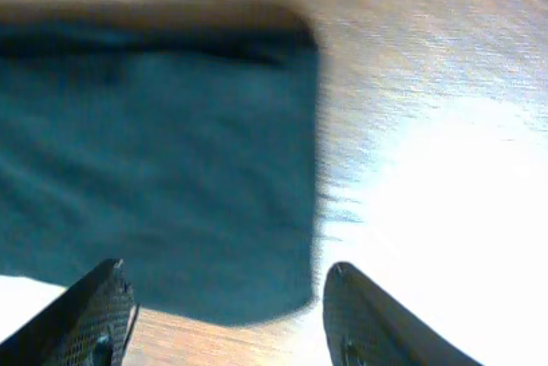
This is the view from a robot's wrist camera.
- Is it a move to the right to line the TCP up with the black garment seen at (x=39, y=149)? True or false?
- false
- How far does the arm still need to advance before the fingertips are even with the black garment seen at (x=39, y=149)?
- About 10 centimeters along the axis.
